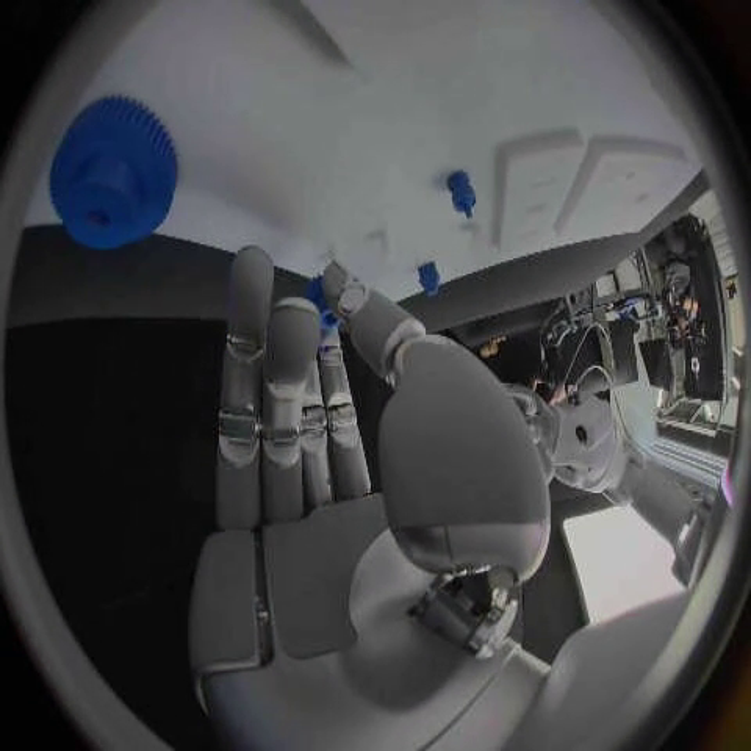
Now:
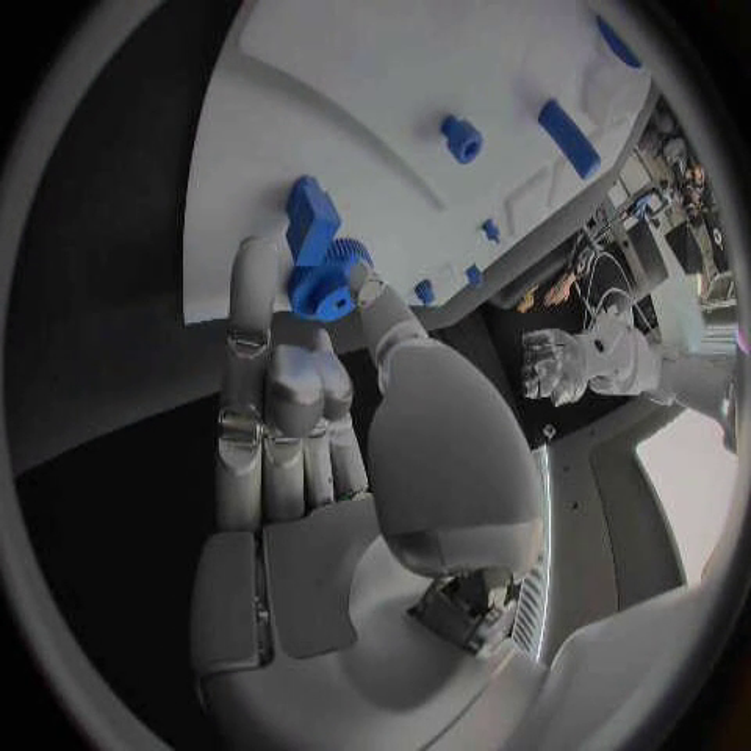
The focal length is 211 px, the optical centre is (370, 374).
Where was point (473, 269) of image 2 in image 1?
[429, 269]
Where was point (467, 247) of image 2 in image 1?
[416, 217]
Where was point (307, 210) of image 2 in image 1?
moved
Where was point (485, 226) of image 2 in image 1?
[452, 182]
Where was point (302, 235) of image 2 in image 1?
moved
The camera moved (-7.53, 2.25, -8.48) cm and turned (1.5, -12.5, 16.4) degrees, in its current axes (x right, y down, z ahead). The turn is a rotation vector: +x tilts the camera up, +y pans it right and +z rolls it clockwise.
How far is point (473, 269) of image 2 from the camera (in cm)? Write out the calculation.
Same point in image 1: (429, 269)
Lens distortion: too large to triangulate
Depth: about 26.9 cm
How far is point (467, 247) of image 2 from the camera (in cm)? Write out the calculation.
Same point in image 1: (416, 217)
Lens distortion: too large to triangulate
Depth: about 20.7 cm
